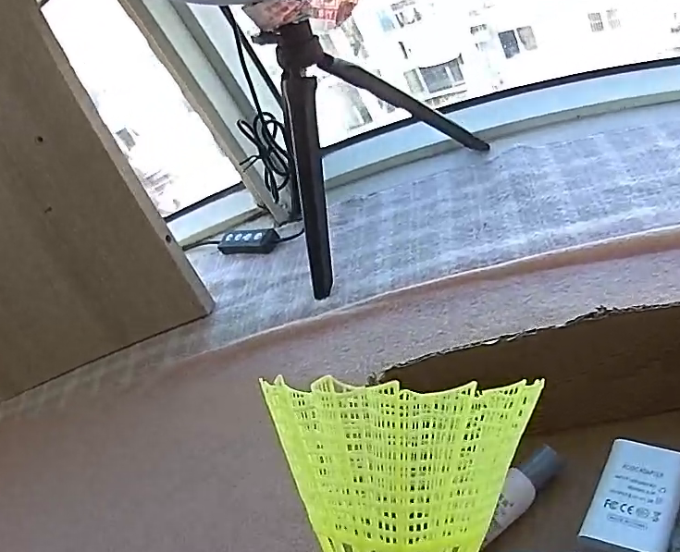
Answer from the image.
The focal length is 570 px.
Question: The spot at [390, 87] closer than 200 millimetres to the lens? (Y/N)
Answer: N

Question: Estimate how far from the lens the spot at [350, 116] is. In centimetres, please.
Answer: Close to 52.9 centimetres.

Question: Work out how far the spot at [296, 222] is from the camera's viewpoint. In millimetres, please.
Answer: 524 millimetres, roughly.

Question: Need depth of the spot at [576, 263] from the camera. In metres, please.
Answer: 0.327 metres, roughly.

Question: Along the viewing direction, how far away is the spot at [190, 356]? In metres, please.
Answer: It's about 0.441 metres away.

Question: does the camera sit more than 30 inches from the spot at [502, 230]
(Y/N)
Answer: N

